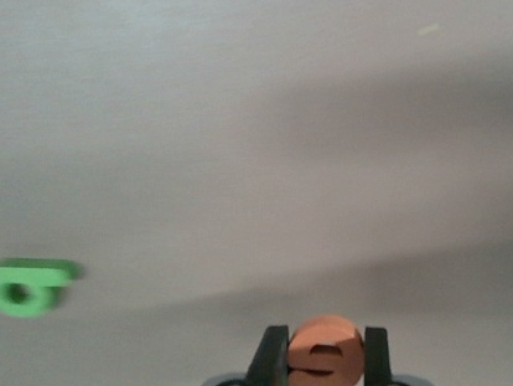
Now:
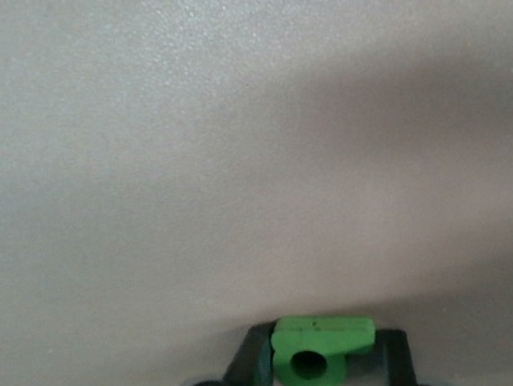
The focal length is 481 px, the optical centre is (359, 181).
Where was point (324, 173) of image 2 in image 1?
[28, 152]
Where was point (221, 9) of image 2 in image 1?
out of view
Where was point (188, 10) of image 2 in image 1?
out of view
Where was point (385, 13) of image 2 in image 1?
[63, 39]
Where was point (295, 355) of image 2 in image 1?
[12, 287]
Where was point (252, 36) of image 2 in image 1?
out of view
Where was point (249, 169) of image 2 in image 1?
out of view
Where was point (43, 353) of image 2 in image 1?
out of view
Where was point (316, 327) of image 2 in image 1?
[24, 265]
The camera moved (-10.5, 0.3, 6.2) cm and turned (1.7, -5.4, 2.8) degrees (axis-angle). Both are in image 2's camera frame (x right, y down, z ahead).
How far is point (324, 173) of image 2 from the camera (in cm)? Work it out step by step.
Match in image 1: (28, 152)
Lens distortion: small
Corrected for the turn = (28, 152) rotated by (-1.7, 5.4, -2.8) degrees = (91, 182)
Parallax in x = 91 - 324 = -233 px
Pixels from centre = 91 - 359 = -268 px
Depth = (focal length * move right - pixels from centre * move ahead) / parallax = (481 * (-10.5) - (-268) * 6.2) / (-233) = (-5050.5 - (-1661.6)) / (-233) = -3388.9 / (-233) = 14.5 cm
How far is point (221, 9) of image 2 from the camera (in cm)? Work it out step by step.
Match in image 1: out of view, so can't triangulate
Estimated depth ~ 13.3 cm
